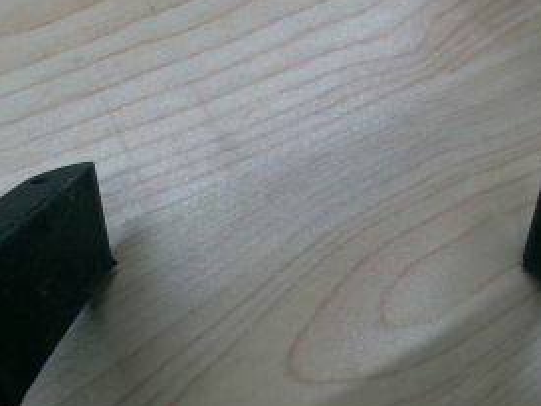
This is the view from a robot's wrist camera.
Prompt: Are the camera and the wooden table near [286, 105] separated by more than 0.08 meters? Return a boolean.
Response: true

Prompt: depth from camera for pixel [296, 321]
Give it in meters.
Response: About 0.100 meters.

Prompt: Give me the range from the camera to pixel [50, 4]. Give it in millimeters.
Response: I'd estimate 125 millimeters.

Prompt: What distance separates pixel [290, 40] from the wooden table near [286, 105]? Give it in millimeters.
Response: Just about 21 millimeters.

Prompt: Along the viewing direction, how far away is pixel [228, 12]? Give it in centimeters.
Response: Pixel [228, 12] sits about 12.6 centimeters away.

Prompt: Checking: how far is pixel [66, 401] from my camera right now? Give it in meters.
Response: Somewhere near 0.095 meters.

